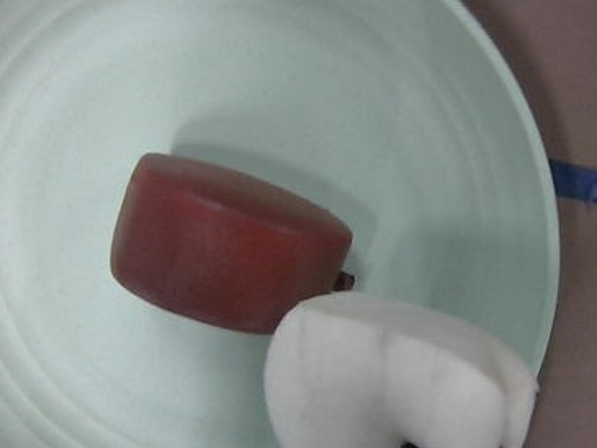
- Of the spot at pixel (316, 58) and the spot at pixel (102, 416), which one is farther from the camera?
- the spot at pixel (102, 416)
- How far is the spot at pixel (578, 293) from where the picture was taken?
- about 245 millimetres
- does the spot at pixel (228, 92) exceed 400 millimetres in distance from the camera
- no
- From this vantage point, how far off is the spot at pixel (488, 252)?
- about 228 millimetres
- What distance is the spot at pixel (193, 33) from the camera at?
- about 239 millimetres
